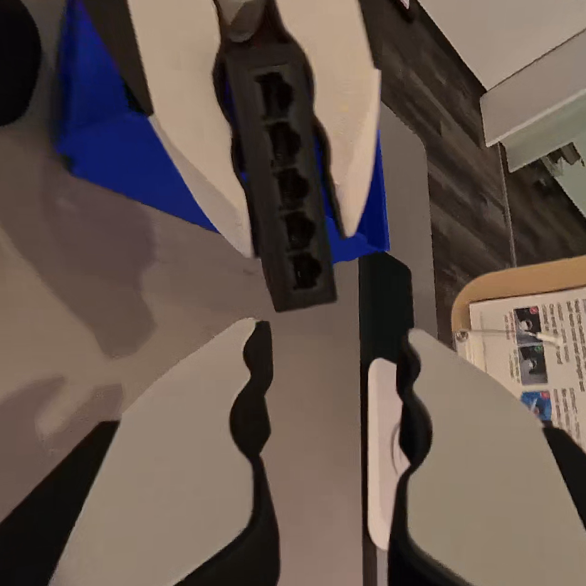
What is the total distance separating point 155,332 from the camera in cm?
43.0

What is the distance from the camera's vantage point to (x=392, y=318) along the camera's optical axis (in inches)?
26.64

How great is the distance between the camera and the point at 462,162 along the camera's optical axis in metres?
3.026

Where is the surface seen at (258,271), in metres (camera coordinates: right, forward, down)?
(-0.031, 0.534, -0.015)

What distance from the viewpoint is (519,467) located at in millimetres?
77

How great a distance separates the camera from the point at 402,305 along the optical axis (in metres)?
0.705

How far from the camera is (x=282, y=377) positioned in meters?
0.507

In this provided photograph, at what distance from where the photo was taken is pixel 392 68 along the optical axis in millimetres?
2727

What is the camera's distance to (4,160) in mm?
400

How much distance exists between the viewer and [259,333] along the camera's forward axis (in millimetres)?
120
